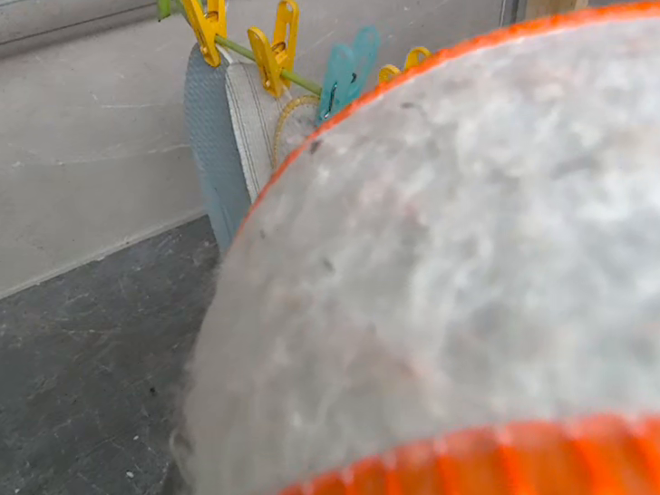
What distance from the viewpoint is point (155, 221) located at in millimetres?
652

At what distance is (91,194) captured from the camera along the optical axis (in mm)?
590

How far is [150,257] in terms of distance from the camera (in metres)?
0.607

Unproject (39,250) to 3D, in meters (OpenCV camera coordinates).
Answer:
(-0.293, 0.003, 0.584)

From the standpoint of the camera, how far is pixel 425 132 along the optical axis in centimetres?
5.9

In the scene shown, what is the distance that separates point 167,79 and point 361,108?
0.558m

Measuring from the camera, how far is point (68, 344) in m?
0.523

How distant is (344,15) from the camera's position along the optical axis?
68.4 cm

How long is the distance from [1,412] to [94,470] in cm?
9.8

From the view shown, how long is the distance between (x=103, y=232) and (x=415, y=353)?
61.7 cm

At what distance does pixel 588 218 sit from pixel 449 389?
1.6 cm

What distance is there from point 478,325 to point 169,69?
581mm

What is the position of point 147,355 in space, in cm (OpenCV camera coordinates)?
(-15.8, 8.4, 52.3)

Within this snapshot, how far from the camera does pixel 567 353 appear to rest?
0.048 meters

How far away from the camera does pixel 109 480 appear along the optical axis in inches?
17.51

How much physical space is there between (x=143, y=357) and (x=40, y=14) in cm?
29.2

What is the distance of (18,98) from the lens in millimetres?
498

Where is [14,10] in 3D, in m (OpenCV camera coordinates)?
(-0.268, -0.187, 0.460)
